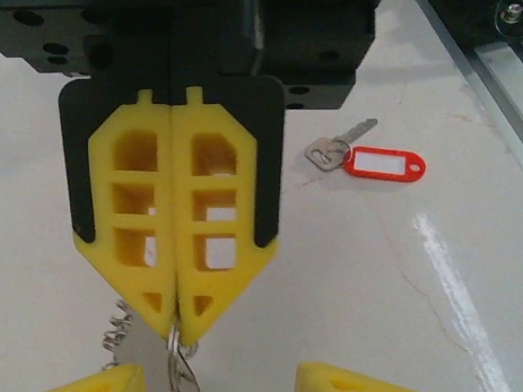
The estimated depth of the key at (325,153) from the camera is 29 centimeters.
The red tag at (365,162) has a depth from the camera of 28 centimeters.
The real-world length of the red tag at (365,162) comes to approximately 5 centimeters.
